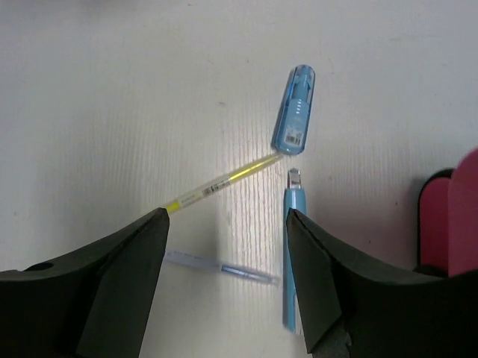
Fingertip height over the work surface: 106 mm.
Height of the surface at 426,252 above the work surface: 16 mm.
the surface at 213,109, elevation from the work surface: 0 mm.
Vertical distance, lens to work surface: 256 mm.
